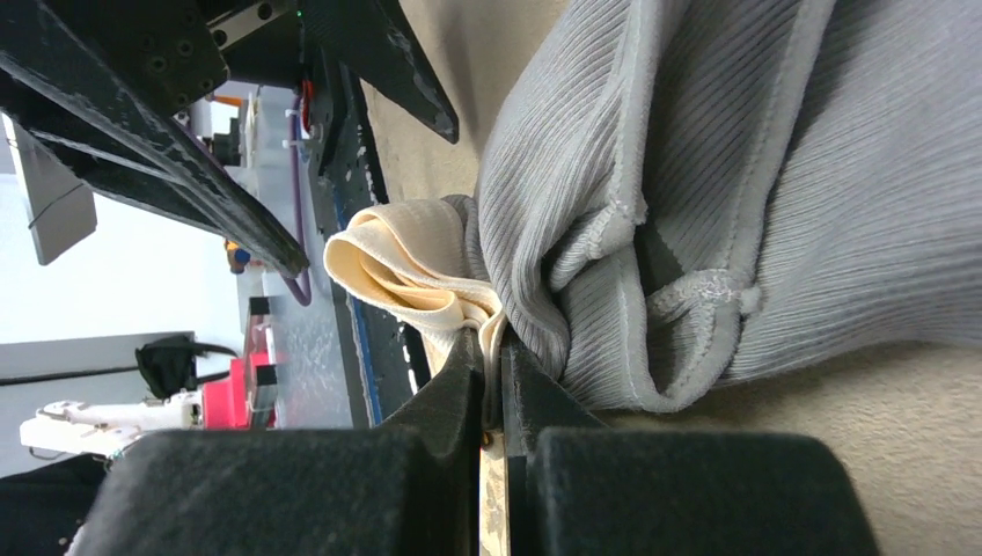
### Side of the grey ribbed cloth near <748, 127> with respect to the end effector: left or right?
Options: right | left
right

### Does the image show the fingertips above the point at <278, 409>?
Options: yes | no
yes

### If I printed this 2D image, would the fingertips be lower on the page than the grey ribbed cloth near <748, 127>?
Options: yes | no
yes

